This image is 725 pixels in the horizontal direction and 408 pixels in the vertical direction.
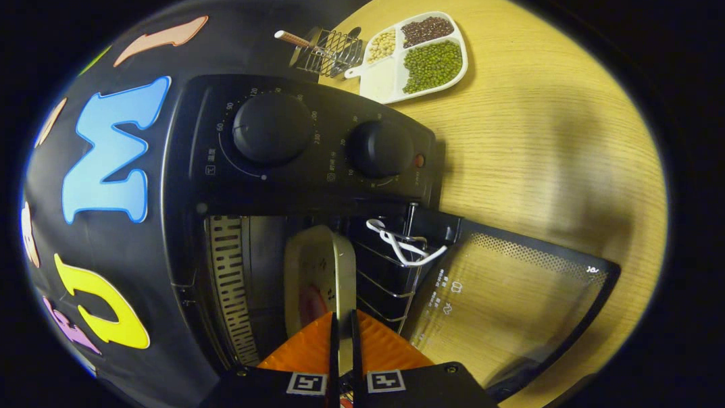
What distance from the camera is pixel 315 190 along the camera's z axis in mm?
109

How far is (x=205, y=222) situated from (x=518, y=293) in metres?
0.185

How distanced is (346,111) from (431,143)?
0.247 feet

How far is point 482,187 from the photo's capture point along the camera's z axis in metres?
0.144

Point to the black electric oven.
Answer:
(313, 152)

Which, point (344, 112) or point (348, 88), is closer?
point (344, 112)

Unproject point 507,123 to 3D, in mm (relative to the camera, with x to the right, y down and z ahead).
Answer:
(106, -68, 121)

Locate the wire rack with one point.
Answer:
(388, 273)

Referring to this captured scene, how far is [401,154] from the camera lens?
0.395 feet

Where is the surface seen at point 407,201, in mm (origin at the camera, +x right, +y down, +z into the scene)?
(31, -2, 150)

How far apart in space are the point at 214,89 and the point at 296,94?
1.63 inches

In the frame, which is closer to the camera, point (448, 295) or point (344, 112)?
point (344, 112)

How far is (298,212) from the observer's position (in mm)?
108

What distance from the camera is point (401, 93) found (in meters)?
0.190

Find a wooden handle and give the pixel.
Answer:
(295,40)

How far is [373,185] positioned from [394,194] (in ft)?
0.063

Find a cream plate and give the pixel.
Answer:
(319, 267)

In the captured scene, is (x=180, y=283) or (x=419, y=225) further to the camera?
(x=419, y=225)

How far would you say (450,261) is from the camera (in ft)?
0.466

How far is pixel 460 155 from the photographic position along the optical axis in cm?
15.8

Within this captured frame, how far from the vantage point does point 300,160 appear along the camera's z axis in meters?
0.100
